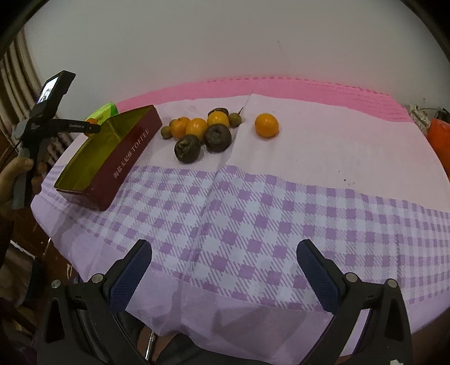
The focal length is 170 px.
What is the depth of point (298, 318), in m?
0.11
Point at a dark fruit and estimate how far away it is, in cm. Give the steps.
Location: (186, 148)
Endpoints: (187, 134), (187, 163)
Apparent size = 163 - 134 = 29 px
Physical size ≈ 4.1 cm
Depth = focal length × physical size / apparent size = 170 × 4.1 / 29 = 24.0 cm
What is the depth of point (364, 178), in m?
0.17
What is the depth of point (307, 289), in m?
0.12
